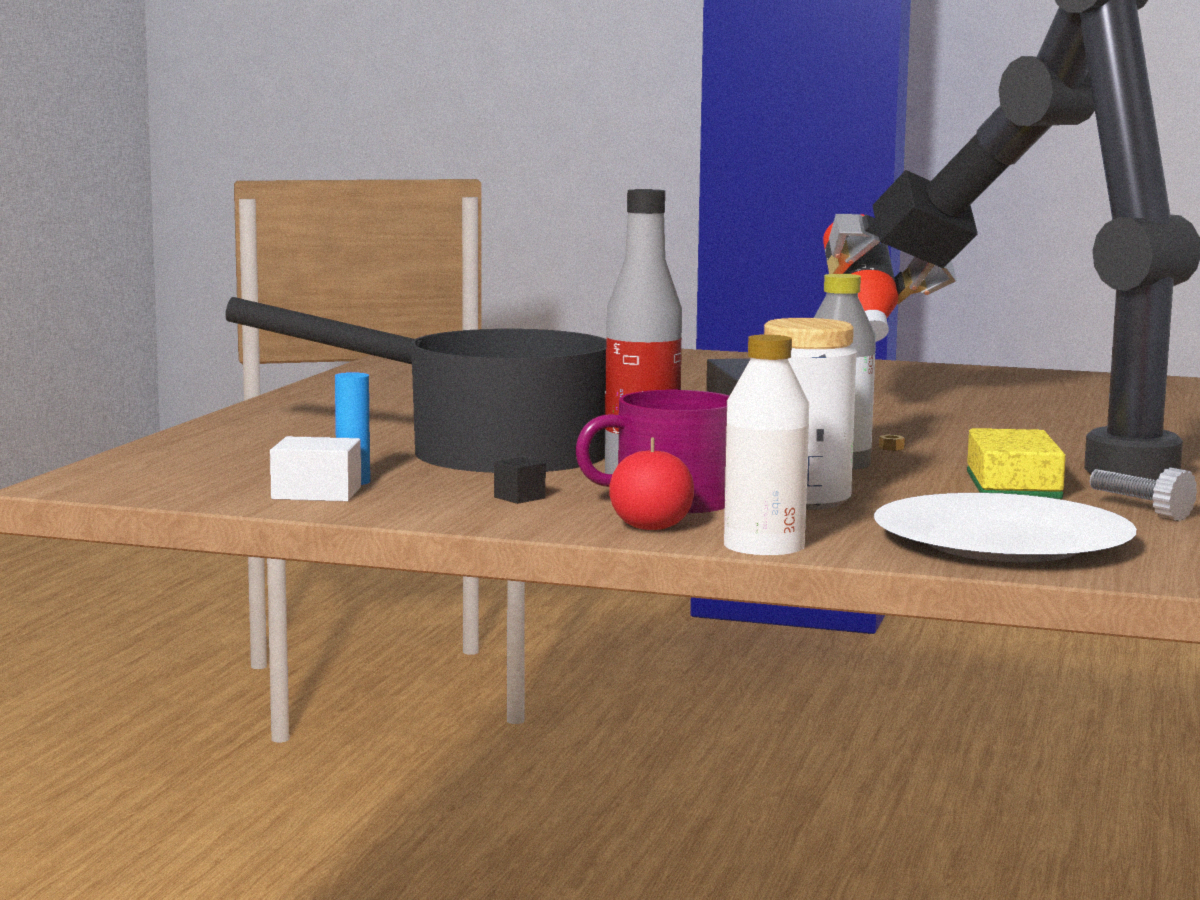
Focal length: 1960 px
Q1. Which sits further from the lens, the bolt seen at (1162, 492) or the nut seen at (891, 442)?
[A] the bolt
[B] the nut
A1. B

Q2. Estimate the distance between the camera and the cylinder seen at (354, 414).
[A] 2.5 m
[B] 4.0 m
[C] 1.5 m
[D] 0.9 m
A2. C

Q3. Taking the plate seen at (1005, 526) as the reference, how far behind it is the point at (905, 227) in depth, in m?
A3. 0.3 m

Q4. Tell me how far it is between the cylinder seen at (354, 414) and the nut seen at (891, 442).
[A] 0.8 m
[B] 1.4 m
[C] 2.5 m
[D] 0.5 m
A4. D

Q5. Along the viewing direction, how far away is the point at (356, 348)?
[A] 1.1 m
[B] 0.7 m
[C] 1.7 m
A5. C

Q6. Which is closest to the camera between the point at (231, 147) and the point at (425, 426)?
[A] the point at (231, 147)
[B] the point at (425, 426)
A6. B

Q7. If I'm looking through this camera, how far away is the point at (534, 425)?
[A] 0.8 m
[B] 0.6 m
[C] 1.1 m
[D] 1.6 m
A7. D

